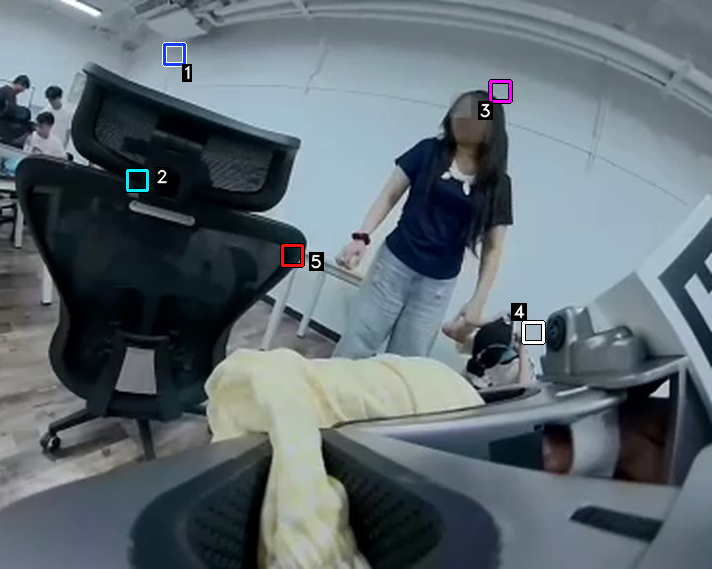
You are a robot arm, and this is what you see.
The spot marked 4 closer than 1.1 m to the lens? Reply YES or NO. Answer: NO
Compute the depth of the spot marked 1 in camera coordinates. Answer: 3.03 m
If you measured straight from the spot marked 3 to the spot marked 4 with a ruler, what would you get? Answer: 1.77 m
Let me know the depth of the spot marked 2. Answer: 0.31 m
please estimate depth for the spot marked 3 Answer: 1.93 m
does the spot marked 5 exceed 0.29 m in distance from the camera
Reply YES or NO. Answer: YES
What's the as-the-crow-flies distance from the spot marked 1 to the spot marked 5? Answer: 4.77 m
